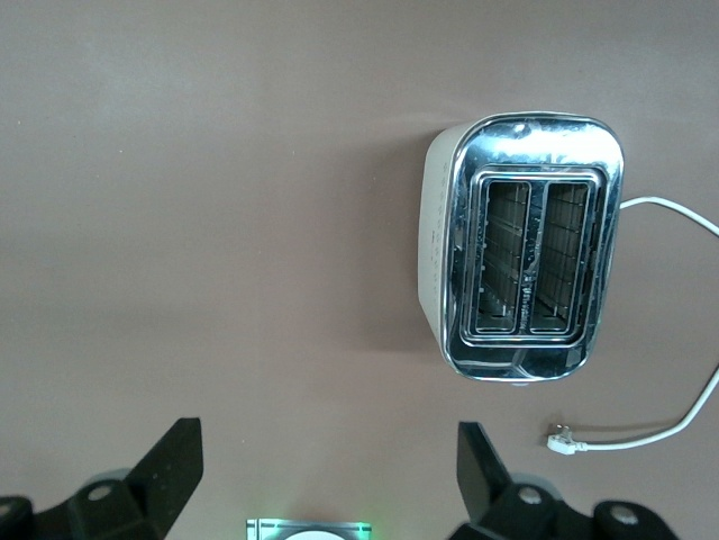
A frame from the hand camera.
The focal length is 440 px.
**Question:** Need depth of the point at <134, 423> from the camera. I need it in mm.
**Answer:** About 621 millimeters

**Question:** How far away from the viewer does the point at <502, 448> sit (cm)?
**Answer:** About 64.9 centimeters

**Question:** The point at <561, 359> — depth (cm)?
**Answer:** About 41.5 centimeters

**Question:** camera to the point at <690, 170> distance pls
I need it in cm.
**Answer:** About 54.9 centimeters

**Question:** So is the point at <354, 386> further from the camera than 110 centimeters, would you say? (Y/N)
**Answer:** N

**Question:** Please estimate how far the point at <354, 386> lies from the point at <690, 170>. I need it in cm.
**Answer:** About 52.4 centimeters

